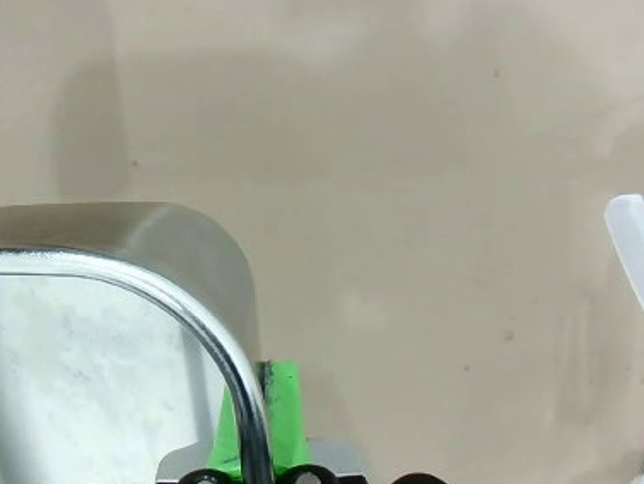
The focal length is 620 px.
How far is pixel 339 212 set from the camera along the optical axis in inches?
10.66

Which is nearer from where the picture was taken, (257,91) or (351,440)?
(257,91)

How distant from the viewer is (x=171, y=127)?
0.267m

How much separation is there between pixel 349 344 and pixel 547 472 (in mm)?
128

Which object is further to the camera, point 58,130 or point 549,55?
point 58,130

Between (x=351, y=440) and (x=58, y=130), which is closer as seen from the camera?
(x=58, y=130)

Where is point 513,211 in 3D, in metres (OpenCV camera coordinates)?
(0.084, -0.014, 0.265)

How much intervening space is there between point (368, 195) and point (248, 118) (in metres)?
0.061

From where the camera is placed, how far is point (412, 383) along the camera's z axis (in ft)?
0.944

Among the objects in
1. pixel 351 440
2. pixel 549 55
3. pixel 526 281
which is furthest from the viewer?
pixel 351 440

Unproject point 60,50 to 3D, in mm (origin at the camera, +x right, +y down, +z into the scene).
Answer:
(-120, -90, 262)

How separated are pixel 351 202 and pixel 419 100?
2.09 inches

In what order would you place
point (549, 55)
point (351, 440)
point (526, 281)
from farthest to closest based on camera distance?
point (351, 440) → point (526, 281) → point (549, 55)

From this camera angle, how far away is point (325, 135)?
10.35 inches

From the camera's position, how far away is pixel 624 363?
277 millimetres

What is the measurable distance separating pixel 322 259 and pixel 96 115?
12.3 centimetres

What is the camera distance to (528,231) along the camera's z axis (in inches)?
10.47

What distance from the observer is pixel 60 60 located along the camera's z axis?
0.263m

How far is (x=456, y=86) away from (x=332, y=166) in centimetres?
6.4

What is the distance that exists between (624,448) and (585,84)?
186 mm

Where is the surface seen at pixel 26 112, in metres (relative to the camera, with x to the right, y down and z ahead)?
(-0.141, -0.064, 0.271)

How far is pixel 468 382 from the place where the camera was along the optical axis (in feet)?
0.936

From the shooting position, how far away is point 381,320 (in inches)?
11.07
